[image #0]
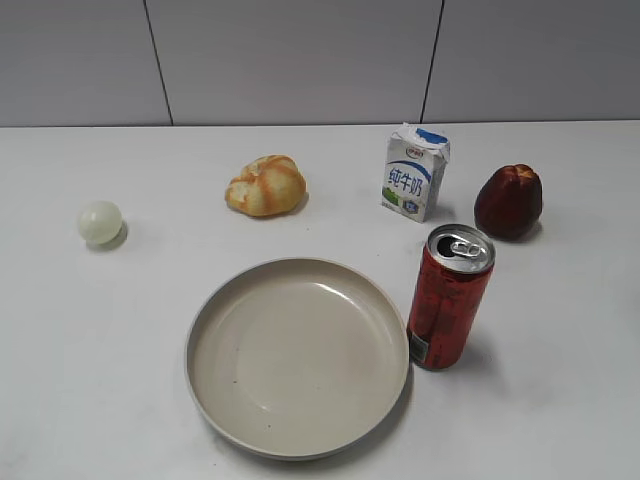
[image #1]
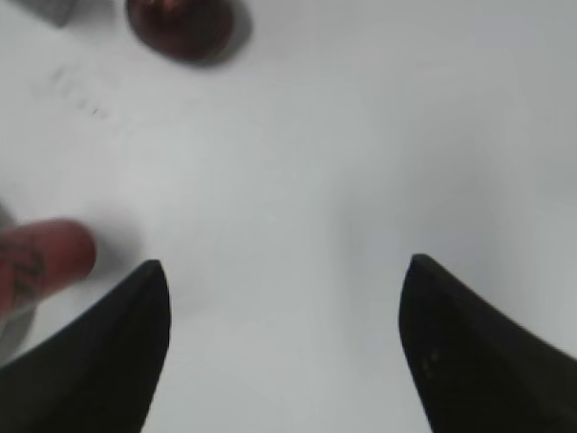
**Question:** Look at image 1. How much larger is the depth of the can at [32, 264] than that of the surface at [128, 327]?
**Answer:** About 199 mm

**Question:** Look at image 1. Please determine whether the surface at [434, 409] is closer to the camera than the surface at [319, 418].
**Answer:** Yep

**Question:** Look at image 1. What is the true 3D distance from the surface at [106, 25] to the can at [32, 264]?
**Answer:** About 185 mm

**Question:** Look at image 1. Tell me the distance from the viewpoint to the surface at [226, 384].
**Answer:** About 380 mm

